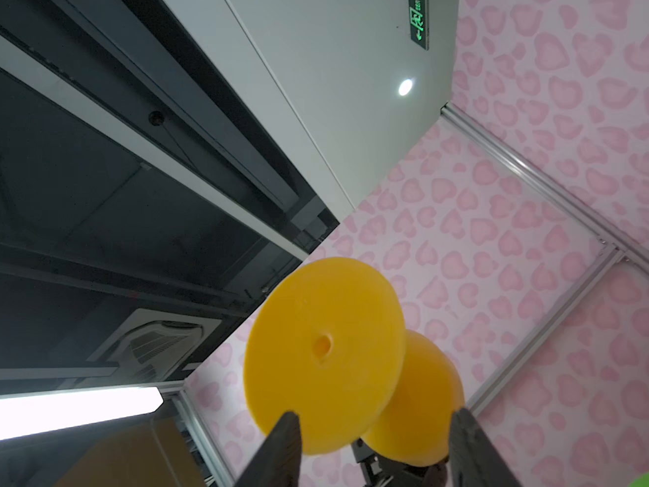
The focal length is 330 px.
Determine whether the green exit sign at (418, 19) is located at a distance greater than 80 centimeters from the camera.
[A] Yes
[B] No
[A] Yes
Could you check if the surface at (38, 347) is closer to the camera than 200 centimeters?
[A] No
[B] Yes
[A] No
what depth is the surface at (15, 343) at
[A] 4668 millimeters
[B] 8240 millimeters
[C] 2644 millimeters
[C] 2644 millimeters
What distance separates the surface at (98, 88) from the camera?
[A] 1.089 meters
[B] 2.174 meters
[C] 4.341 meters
[B] 2.174 meters
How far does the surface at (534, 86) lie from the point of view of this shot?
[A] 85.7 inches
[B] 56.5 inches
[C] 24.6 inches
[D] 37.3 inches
[C] 24.6 inches
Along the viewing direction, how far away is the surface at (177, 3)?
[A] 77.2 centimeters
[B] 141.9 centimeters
[B] 141.9 centimeters
